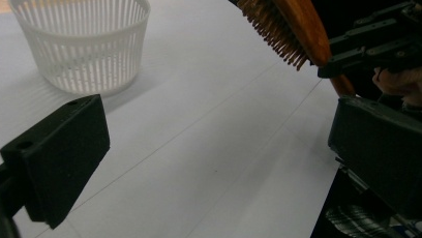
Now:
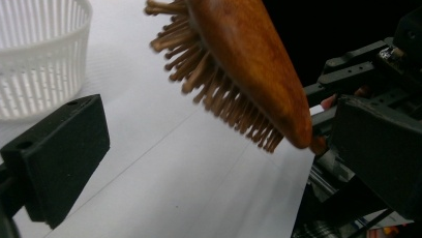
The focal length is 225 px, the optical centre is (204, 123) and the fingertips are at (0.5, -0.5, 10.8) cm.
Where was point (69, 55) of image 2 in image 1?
[129, 45]
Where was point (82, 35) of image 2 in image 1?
[140, 29]
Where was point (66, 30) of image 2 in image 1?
[127, 24]
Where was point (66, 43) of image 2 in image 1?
[126, 35]
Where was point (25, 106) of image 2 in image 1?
[88, 88]
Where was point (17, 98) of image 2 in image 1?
[84, 81]
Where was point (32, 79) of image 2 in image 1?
[96, 66]
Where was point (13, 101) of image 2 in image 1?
[81, 84]
